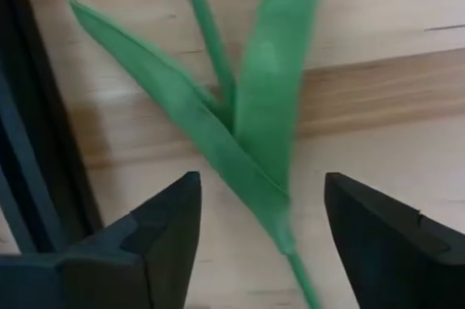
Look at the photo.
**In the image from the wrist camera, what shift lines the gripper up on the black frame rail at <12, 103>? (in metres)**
left by 0.076; up by 0.029

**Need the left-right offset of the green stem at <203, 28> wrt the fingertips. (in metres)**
left by 0.020

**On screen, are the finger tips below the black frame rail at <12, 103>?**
yes

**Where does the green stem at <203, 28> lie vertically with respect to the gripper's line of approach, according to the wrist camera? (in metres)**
up by 0.049

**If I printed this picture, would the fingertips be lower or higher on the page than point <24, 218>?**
higher

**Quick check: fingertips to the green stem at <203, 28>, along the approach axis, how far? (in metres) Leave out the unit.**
0.011

